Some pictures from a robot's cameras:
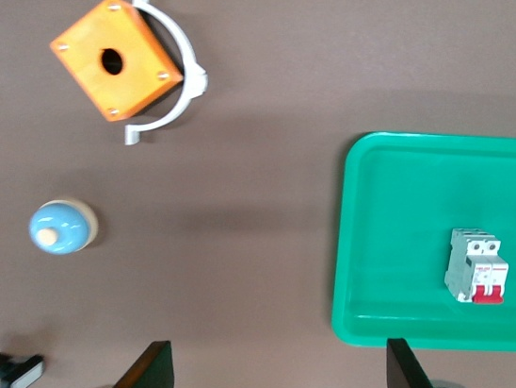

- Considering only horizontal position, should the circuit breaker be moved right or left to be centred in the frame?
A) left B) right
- A
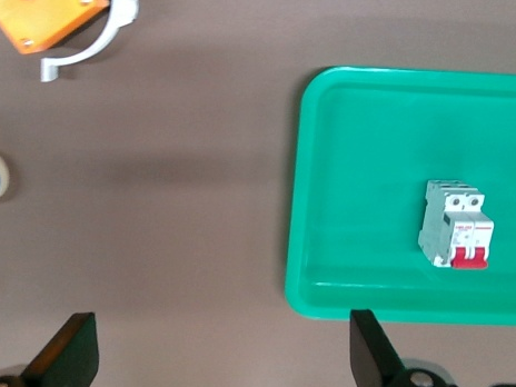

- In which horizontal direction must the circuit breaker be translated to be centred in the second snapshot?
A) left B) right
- A
